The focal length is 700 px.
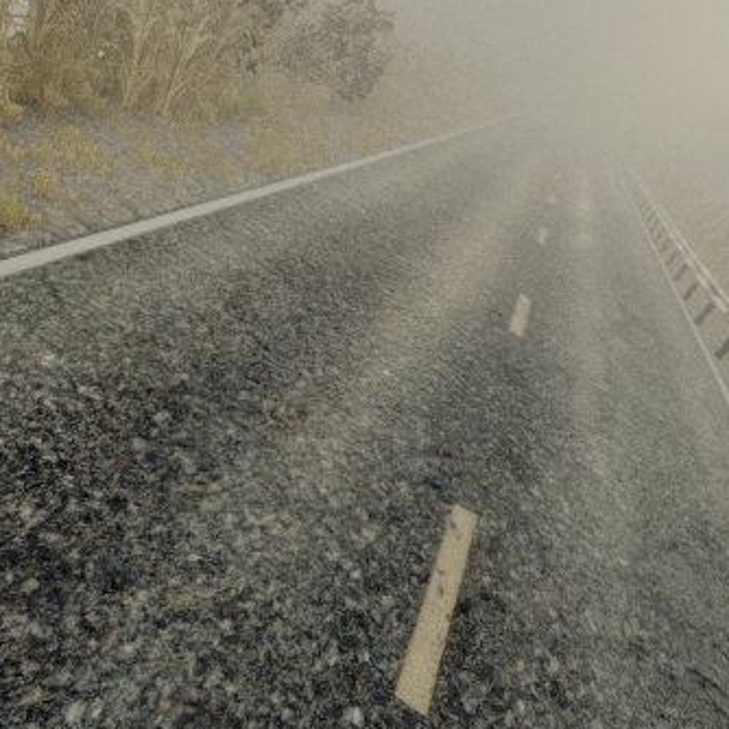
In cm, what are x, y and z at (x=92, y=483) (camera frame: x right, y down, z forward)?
(-139, 60, 347)

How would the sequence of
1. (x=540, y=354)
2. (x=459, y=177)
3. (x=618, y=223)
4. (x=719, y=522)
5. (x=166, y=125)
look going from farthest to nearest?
(x=618, y=223)
(x=459, y=177)
(x=166, y=125)
(x=540, y=354)
(x=719, y=522)

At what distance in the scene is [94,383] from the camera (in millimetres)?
4149

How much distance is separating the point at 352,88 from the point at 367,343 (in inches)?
511

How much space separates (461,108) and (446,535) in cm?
3161

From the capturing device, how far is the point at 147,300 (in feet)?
17.3

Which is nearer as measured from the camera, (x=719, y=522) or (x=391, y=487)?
(x=391, y=487)

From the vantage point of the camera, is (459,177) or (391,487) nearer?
(391,487)

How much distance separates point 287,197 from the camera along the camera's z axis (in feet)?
29.9

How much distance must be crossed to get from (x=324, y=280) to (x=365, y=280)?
26.9 inches

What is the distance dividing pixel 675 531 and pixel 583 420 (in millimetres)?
1459

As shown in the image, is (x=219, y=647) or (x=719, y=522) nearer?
(x=219, y=647)

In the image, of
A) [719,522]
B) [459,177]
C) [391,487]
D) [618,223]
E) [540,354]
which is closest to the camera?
[391,487]

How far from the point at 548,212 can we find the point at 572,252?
3.10 m

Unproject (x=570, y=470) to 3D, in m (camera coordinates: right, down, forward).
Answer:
(1.78, 0.92, 6.17)

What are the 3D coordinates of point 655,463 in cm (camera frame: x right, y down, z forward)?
(296, 102, 731)

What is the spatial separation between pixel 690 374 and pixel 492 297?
13.3ft

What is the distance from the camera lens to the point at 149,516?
11.3ft

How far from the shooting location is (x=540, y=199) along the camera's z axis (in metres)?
18.6

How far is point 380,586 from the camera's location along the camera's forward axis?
12.5 ft

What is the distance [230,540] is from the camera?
11.7 ft

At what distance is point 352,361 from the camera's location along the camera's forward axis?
591 centimetres

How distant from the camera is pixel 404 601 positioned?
381cm
